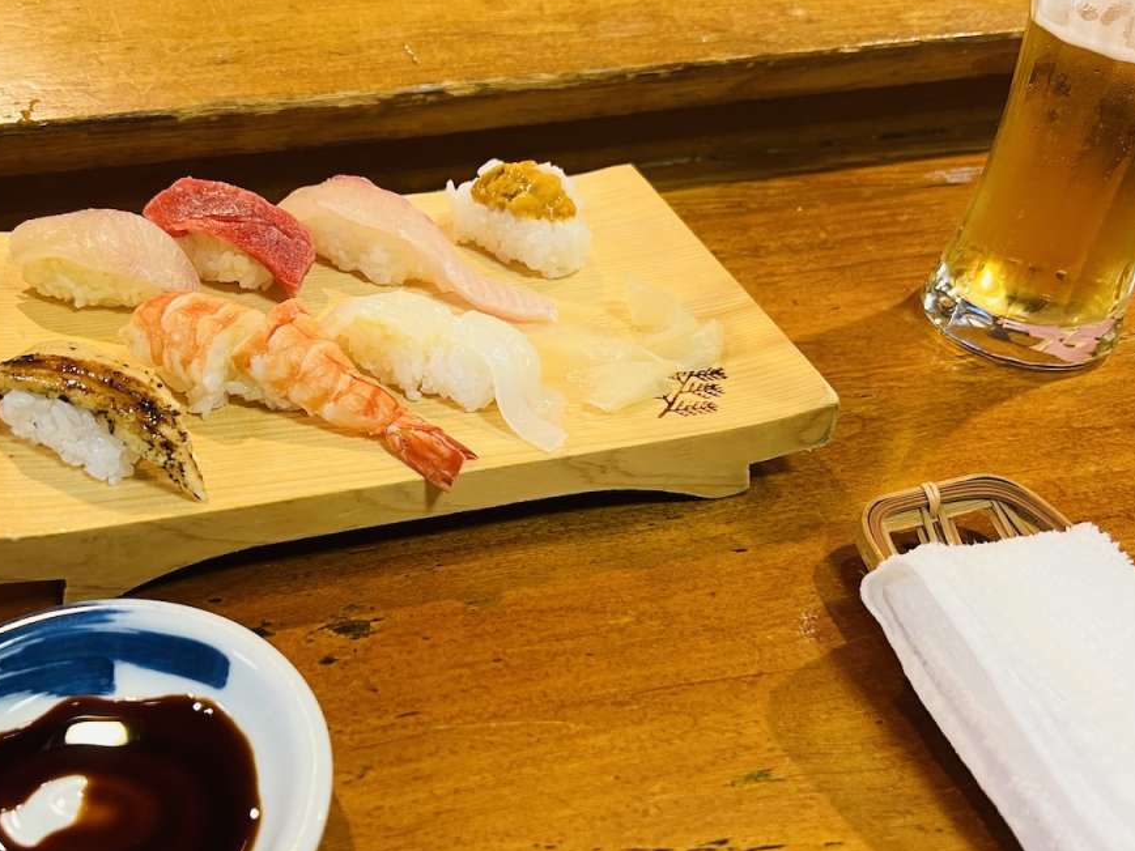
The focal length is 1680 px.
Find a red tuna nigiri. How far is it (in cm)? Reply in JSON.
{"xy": [234, 234], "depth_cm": 50.9}
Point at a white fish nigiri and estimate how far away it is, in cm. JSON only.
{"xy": [400, 247], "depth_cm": 52.0}
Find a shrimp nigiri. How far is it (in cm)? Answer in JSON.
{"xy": [283, 373], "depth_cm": 46.0}
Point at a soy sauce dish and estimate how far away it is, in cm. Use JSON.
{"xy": [79, 811], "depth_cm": 36.8}
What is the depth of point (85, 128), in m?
0.553
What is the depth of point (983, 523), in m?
0.468
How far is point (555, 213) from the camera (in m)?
0.524
